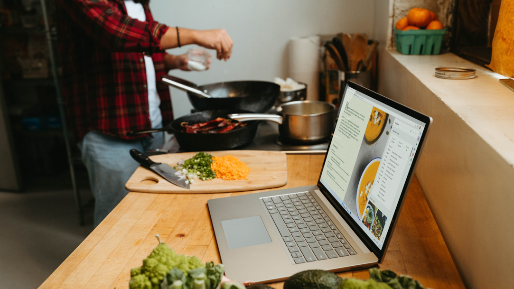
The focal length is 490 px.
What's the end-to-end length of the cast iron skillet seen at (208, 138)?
39 centimetres.
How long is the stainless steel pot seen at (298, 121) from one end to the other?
32 centimetres.
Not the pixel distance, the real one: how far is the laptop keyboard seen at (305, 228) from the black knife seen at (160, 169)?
51 centimetres.
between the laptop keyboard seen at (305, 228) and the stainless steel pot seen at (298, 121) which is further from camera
The stainless steel pot.
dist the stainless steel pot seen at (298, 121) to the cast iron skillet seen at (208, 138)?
28 centimetres.
